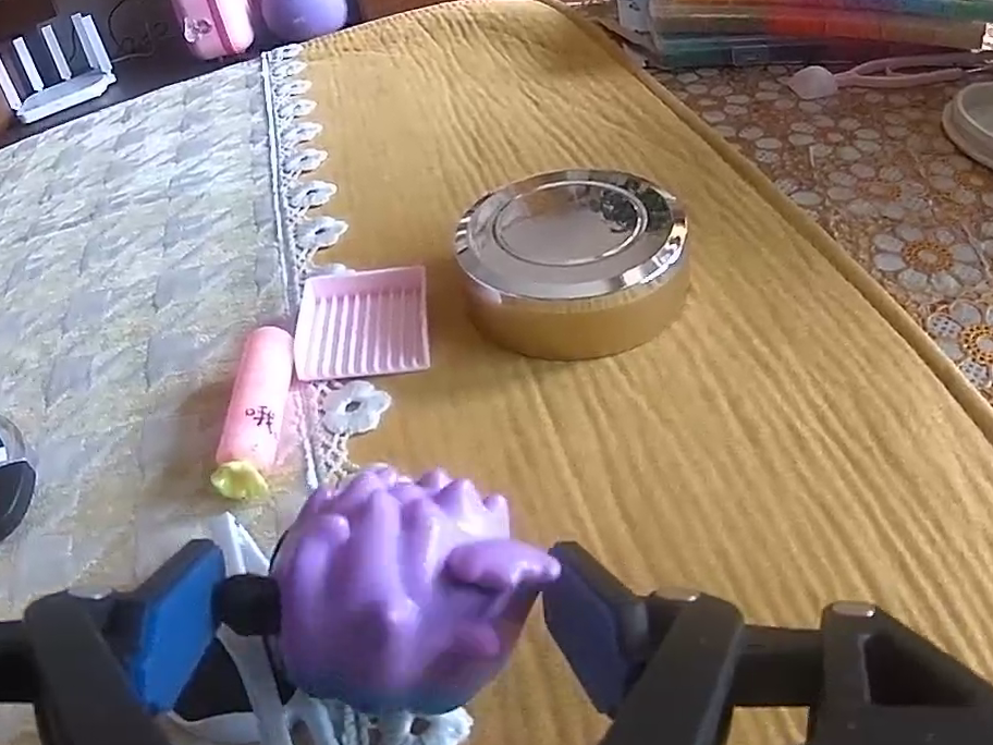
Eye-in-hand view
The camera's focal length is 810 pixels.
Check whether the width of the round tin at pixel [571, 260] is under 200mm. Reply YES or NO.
YES

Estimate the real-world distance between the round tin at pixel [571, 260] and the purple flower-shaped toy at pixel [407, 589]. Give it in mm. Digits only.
140

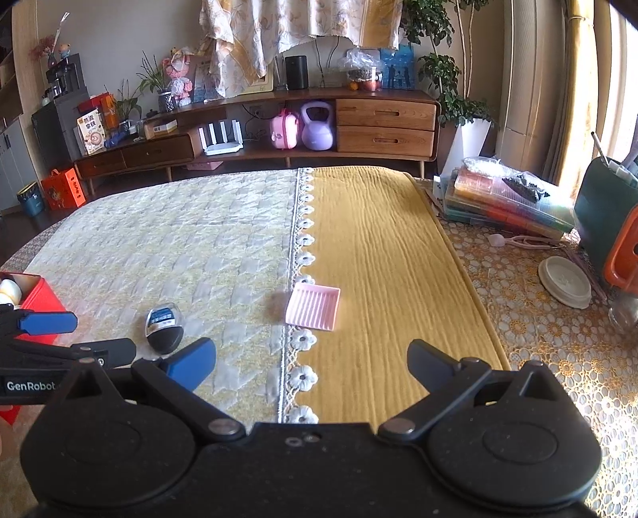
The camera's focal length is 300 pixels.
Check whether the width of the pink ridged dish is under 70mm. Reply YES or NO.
YES

